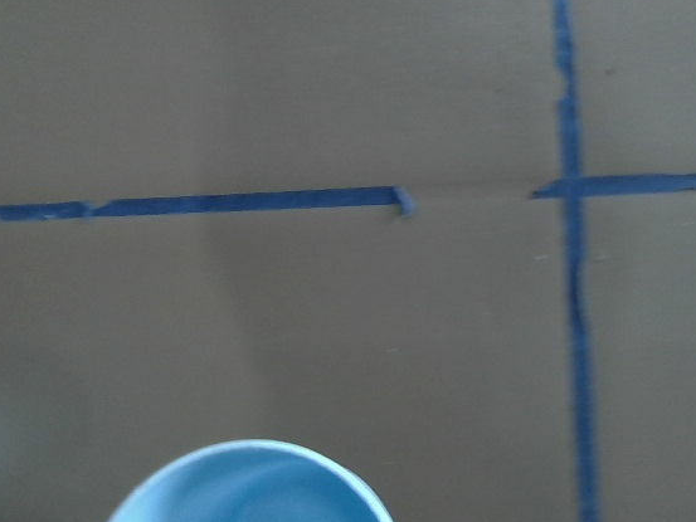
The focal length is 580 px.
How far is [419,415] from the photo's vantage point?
0.309 m

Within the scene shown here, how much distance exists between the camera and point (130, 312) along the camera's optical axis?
33.9 centimetres

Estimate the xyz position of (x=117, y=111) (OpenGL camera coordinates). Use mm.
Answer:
(-134, 87, -340)

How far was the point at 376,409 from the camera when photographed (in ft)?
1.028

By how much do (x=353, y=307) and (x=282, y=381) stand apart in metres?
0.058

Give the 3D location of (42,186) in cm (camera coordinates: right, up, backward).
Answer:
(-18.3, 4.4, -35.0)

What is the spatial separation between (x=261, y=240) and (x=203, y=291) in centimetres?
4.5

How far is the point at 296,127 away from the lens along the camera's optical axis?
1.052ft

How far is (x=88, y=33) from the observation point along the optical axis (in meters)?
0.344

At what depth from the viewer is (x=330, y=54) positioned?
0.318 meters

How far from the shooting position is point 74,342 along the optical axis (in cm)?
34.6

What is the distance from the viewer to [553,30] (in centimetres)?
29.6

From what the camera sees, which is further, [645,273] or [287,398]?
[287,398]

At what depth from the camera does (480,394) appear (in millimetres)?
303

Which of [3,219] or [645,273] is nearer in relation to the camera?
[645,273]

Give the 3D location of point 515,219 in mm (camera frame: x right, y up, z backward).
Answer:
(86, 21, -300)

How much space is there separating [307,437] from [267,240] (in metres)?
0.111

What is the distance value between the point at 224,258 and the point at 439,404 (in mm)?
143

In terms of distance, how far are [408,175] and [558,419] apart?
14.8 cm

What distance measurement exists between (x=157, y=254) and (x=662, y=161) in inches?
10.77

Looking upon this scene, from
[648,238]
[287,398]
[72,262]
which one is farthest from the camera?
[72,262]

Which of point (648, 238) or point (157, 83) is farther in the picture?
point (157, 83)

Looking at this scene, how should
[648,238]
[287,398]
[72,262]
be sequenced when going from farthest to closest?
[72,262]
[287,398]
[648,238]
